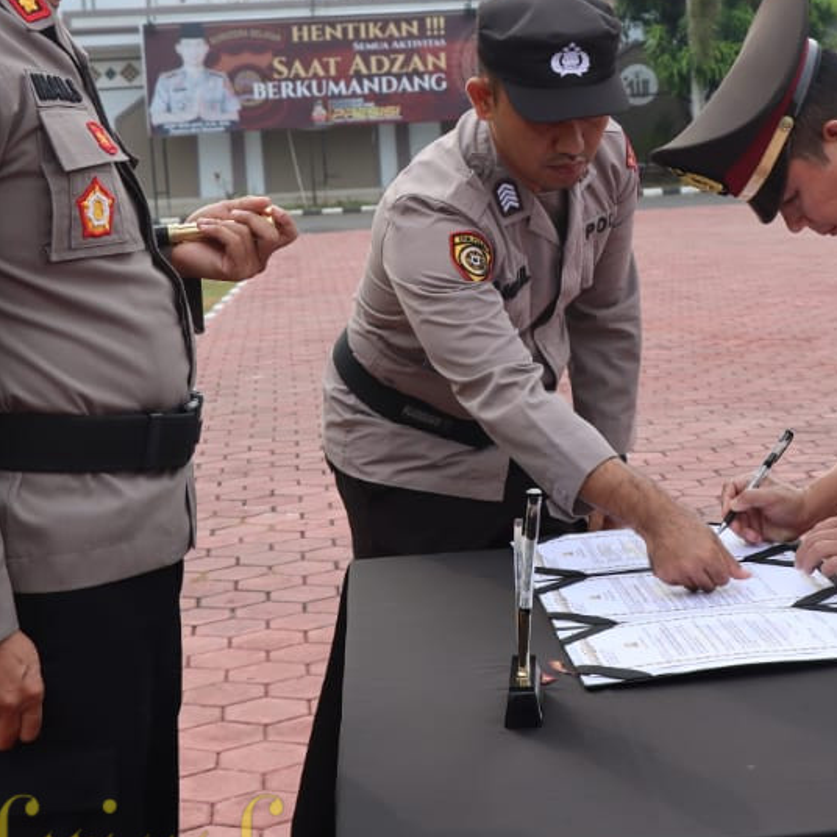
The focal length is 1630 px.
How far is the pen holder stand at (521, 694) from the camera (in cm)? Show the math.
Edges: (522, 660), (524, 730)
True size: about 8.0 cm
Size in the image = sqrt((524 - 522)^2 + (730 - 660)^2) = 70 px
Depth = focal length * true size / size in the image = 1630 * 8.0 / 70 = 186.3 cm
